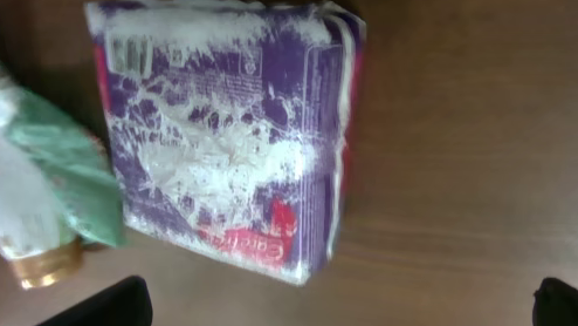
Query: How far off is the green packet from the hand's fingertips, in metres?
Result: The gap is 0.251 meters.
